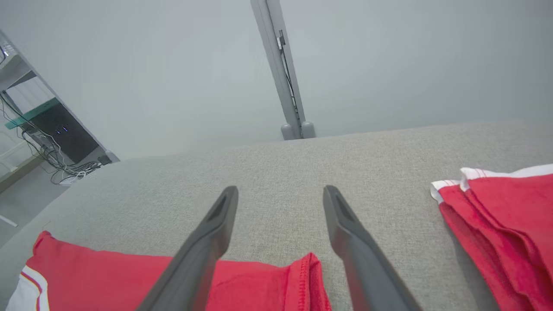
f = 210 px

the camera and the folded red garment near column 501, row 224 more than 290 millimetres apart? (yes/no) No
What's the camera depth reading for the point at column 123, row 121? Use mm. 892 millimetres
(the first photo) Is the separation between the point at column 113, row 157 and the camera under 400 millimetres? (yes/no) No
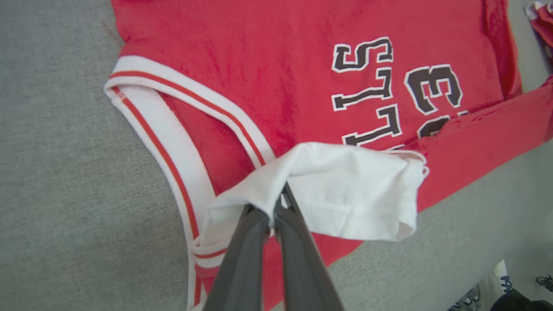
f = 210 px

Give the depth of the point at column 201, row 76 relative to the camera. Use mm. 133 millimetres
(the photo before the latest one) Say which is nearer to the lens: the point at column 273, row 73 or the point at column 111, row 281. The point at column 111, row 281
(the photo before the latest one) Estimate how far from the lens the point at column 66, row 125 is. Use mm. 1532 millimetres
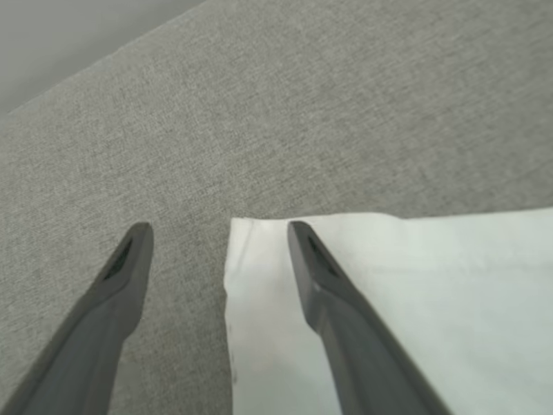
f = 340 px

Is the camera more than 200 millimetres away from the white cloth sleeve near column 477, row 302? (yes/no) No
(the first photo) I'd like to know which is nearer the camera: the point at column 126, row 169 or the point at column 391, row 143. The point at column 391, row 143
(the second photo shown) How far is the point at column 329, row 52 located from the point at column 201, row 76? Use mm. 107 millimetres
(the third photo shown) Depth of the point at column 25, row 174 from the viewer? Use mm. 132 millimetres
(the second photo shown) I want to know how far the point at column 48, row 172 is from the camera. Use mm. 115 millimetres
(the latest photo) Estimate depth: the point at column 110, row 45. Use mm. 440 millimetres
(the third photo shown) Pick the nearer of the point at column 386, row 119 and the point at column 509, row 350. The point at column 509, row 350
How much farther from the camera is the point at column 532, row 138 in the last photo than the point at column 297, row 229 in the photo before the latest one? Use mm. 43 millimetres
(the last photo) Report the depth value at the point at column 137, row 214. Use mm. 121 millimetres
